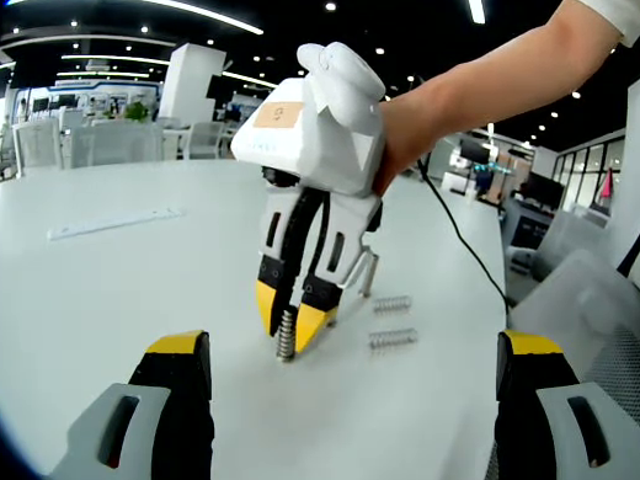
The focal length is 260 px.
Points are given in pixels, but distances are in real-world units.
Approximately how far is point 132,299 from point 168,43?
6945 millimetres

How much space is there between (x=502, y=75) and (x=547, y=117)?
243.57 inches

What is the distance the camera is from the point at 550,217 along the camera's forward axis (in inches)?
80.74

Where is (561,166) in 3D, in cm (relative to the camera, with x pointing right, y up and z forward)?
(537.6, 157.0, 374.9)

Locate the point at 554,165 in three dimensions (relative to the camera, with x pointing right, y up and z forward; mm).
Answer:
(5499, 1692, 4080)

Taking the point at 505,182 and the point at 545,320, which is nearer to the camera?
the point at 545,320

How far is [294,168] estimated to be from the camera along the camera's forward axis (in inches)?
4.29

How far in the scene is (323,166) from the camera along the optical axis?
112mm

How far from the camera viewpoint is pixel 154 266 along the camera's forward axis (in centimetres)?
29.5

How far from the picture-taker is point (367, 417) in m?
0.17

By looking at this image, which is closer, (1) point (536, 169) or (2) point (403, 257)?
(2) point (403, 257)

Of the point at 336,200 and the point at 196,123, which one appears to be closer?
the point at 336,200

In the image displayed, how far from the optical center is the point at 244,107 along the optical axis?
581.7cm

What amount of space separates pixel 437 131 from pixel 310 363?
22.2 centimetres

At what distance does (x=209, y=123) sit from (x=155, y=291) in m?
3.18

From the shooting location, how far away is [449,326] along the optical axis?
29.1 cm

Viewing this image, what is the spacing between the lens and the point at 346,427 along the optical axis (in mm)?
159

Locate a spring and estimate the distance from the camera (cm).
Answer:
[284, 341], 20.4 cm
